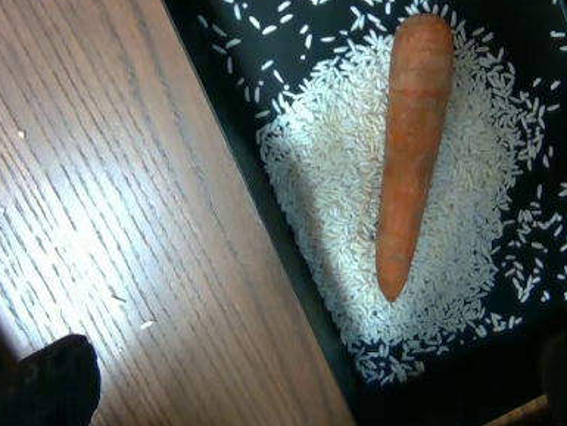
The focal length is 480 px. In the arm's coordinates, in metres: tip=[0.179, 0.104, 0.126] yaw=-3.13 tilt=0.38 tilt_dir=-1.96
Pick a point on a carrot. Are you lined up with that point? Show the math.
Carrot: at (423, 49)
Going straight down, the gripper lands at: (272, 232)
Error right in the image ≈ 0.062 m
Error up in the image ≈ 0.081 m
Image right, in the arm's axes = (cos(yaw), sin(yaw)) = (cos(-3.13), sin(-3.13)) = (-1.000, -0.012)
Image up, in the arm's axes = (-sin(yaw), cos(yaw)) = (0.012, -1.000)
Move = error right × image right + error up × image up = 0.062 × (-1.000, -0.012) + 0.081 × (0.012, -1.000) = (-0.061, -0.082) m
Goal = tip + move = (0.179, 0.104) + (-0.061, -0.082) = (0.118, 0.022) m
Length of the move = √((-0.061)² + (-0.082)²) = 0.102 m
Lined up (within 0.02 m)? 0.102 ≥ 0.02, so no
